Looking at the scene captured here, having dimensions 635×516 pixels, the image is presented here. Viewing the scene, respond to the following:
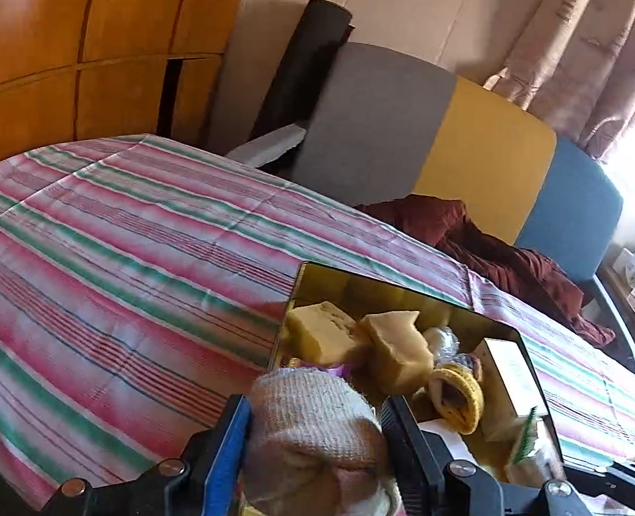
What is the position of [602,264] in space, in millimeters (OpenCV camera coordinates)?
(1258, -34, 1134)

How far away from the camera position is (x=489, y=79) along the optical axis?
3.336ft

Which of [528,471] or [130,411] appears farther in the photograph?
[130,411]

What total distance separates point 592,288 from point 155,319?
4.319 ft

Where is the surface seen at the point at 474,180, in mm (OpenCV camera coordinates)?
(483, -256, 971)

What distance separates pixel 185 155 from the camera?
61.9 cm

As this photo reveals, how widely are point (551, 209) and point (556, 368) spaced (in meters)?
0.728

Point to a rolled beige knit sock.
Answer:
(318,451)

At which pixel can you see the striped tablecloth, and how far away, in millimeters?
(101, 268), 326 millimeters

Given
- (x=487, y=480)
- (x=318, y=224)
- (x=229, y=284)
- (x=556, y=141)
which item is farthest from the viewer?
(x=556, y=141)

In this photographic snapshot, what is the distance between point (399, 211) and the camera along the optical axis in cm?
68.8

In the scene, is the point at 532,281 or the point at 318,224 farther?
the point at 532,281

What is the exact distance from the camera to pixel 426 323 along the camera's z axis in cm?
37.1

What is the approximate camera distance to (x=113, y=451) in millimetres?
182

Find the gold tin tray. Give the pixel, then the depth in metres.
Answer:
(323, 279), 0.354 metres

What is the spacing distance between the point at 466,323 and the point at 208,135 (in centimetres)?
137.6

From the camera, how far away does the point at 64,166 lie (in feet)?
1.593

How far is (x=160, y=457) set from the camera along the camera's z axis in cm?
19.3

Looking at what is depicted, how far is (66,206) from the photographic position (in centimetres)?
39.8

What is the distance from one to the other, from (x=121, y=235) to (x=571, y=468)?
1.679 ft
